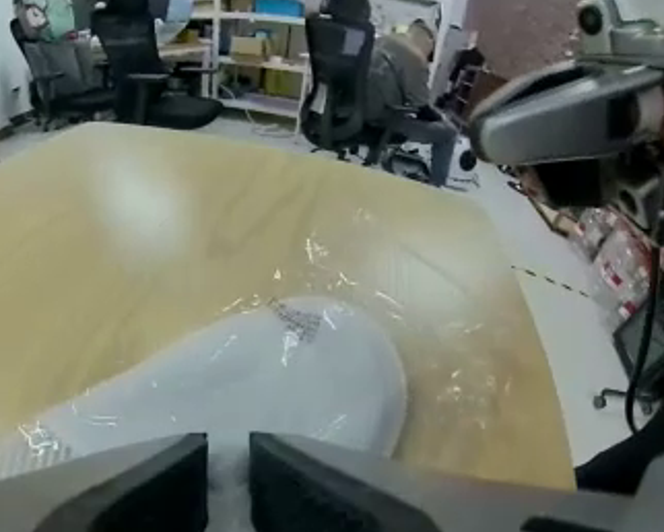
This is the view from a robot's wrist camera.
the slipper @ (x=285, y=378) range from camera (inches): 5.1
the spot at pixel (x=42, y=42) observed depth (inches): 42.7
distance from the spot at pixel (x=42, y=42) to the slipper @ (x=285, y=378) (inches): 92.1
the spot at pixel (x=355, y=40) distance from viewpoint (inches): 55.2
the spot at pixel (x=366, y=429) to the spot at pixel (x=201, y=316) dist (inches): 4.2
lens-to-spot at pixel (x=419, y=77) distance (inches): 67.0
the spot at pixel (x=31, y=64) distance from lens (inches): 43.1
